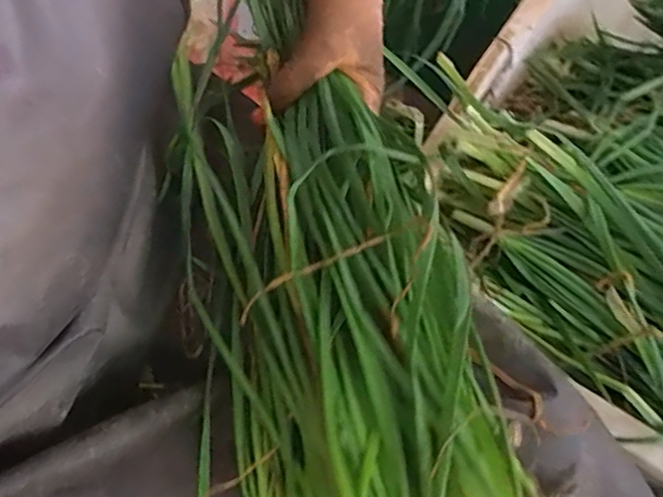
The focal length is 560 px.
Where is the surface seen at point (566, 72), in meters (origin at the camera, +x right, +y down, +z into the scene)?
(0.256, -0.191, 0.661)

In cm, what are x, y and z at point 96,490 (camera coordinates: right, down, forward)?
(-15.8, 16.3, 35.5)

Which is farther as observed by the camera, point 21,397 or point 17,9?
point 21,397

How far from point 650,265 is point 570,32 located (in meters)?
0.350

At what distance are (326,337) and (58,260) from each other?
137 mm

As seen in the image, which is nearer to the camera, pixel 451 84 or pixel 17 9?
pixel 17 9

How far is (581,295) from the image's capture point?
0.462 m

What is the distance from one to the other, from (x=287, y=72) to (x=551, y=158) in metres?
0.228

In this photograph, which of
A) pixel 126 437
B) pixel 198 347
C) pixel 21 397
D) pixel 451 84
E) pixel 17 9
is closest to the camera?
pixel 17 9

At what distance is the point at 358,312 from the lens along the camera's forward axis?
292 millimetres

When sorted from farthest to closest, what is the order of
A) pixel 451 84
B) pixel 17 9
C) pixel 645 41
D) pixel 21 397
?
pixel 645 41, pixel 451 84, pixel 21 397, pixel 17 9

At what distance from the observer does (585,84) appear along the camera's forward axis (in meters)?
0.649

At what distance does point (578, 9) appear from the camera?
680mm

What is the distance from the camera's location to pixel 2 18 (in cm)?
19.4

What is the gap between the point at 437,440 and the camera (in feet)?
0.884

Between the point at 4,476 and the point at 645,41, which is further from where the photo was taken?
the point at 645,41

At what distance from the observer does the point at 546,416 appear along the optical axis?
317 mm

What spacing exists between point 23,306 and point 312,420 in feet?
0.499

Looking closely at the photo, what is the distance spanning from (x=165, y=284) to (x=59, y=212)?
0.477 ft

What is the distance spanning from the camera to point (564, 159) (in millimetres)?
471

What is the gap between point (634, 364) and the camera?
43.9 centimetres

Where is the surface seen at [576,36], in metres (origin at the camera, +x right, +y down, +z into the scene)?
(0.276, -0.239, 0.689)

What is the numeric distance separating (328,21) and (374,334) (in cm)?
20.9
